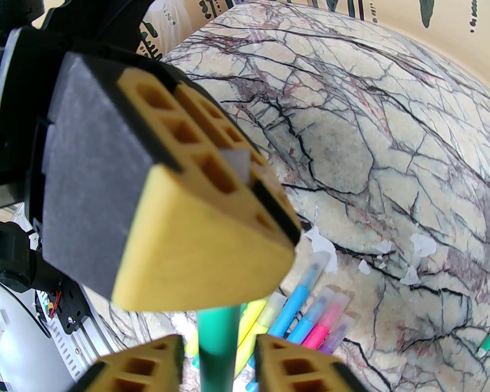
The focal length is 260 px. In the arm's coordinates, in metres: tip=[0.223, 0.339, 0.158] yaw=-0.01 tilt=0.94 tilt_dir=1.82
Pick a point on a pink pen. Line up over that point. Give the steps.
Pink pen: at (341, 300)
Going straight down, the gripper lands at: (226, 326)
Offset right in the picture ≈ 0.062 m
Offset up in the picture ≈ 0.005 m
Picture right, in the arm's axes = (cos(yaw), sin(yaw)) = (cos(-0.01), sin(-0.01)) = (1.000, -0.010)
Picture up, in the arm's axes = (-sin(yaw), cos(yaw)) = (0.010, 1.000)
Move = offset right × picture right + offset up × picture up = 0.062 × (1.000, -0.010) + 0.005 × (0.010, 1.000) = (0.062, 0.004) m
Goal = tip + move = (0.223, 0.339) + (0.062, 0.004) = (0.285, 0.343) m
Length of the move = √(0.062² + 0.004²) = 0.062 m
Lined up already (within 0.02 m)? 0.062 ≥ 0.02, so no
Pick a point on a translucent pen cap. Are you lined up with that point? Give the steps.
Translucent pen cap: at (320, 259)
Going straight down, the gripper lands at: (226, 326)
Offset right in the picture ≈ 0.045 m
Offset up in the picture ≈ 0.048 m
Picture right, in the arm's axes = (cos(yaw), sin(yaw)) = (cos(-0.01), sin(-0.01)) = (1.000, -0.010)
Picture up, in the arm's axes = (-sin(yaw), cos(yaw)) = (0.010, 1.000)
Move = offset right × picture right + offset up × picture up = 0.045 × (1.000, -0.010) + 0.048 × (0.010, 1.000) = (0.045, 0.048) m
Goal = tip + move = (0.223, 0.339) + (0.045, 0.048) = (0.268, 0.387) m
Length of the move = √(0.045² + 0.048²) = 0.066 m
Lined up (within 0.02 m)? 0.066 ≥ 0.02, so no
